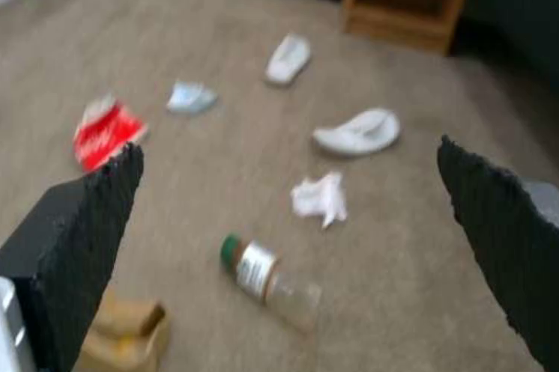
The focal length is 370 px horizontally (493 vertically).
| measured depth of the bottle at x=270, y=278 (centimeters) | 55 |
| the bottle at x=270, y=278 actual length (centimeters) | 17 |
